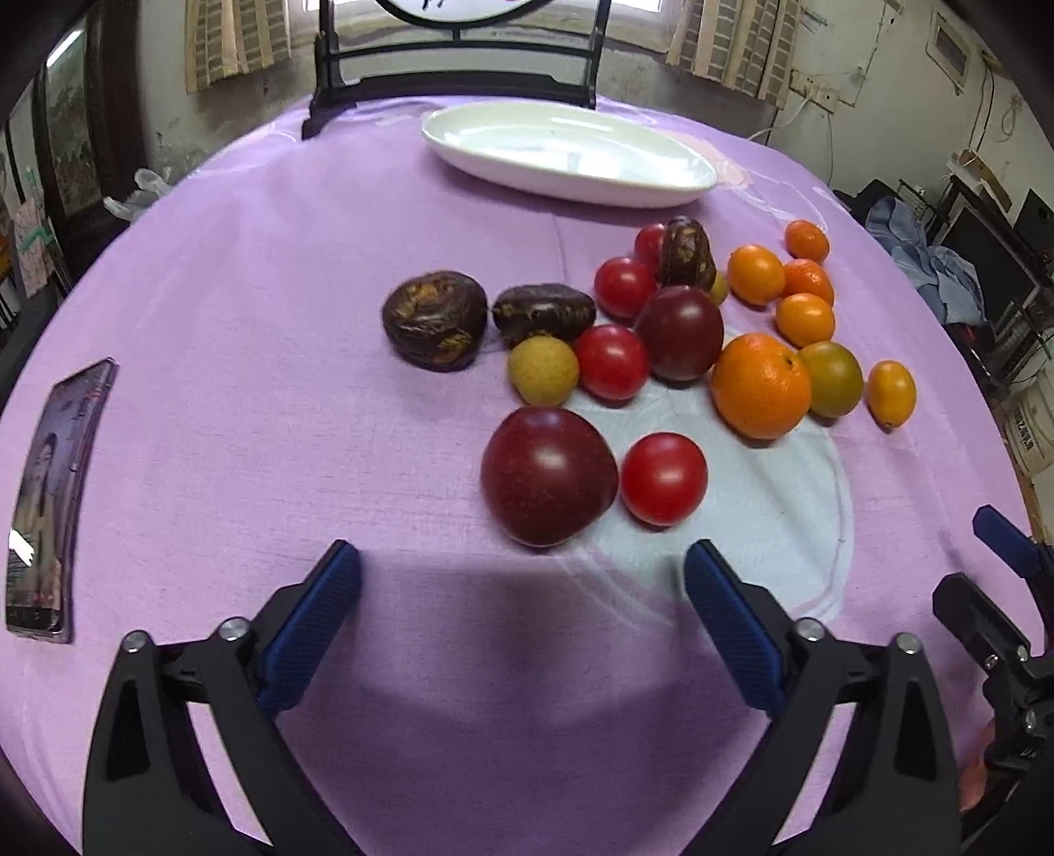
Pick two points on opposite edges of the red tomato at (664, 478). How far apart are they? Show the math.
Physical size ~ 3.0 cm
Edge pixels: (664, 432), (664, 526)
Apparent size = 526 - 432 = 94 px
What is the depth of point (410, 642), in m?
0.103
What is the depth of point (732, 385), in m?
0.143
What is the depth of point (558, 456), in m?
0.102
